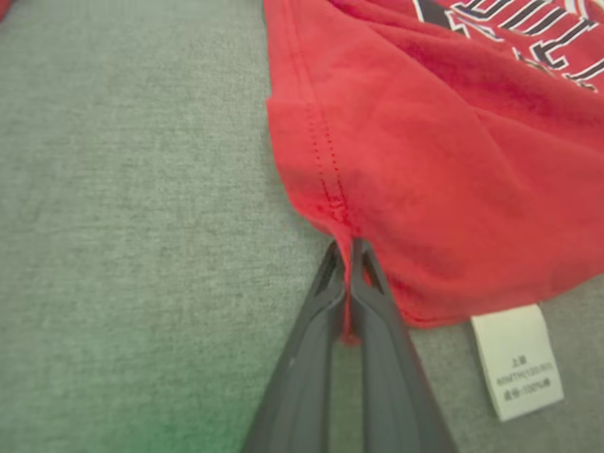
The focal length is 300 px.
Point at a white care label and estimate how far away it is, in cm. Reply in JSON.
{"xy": [521, 373], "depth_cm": 9.7}
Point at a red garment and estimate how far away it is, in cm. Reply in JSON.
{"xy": [516, 150], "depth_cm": 14.0}
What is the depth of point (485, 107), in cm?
16.2
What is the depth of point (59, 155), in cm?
10.4
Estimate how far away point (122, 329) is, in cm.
8.2
